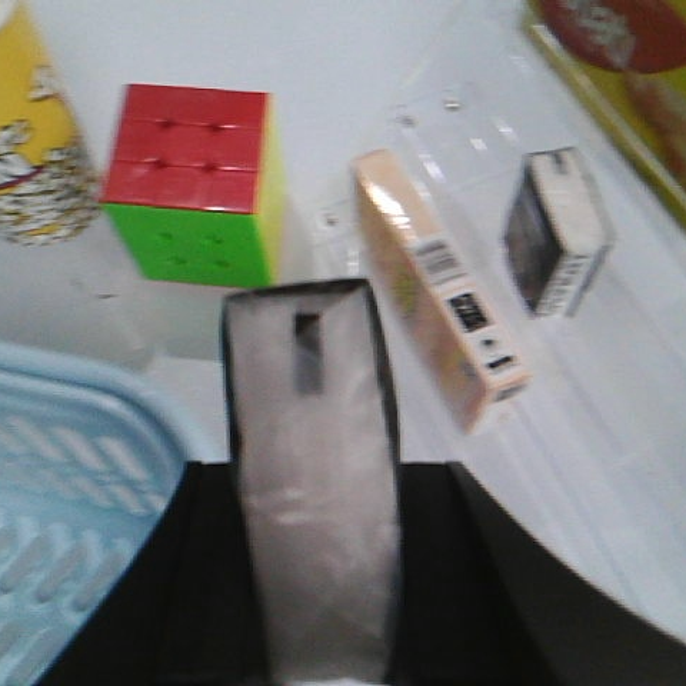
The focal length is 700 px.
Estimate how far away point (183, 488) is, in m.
0.108
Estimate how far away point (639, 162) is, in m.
0.316
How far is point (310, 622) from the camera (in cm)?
8.6
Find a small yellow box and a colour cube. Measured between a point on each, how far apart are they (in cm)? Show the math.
Small yellow box: pixel (673, 75), depth: about 27.5 cm
Colour cube: pixel (193, 193), depth: about 39.2 cm
Gap across the image: about 20.7 cm
Depth gap = 39.2 - 27.5 = 11.7 cm
Distance = sqrt(gap across the image^2 + depth gap^2) = sqrt(20.7^2 + 11.7^2) = 23.8 cm
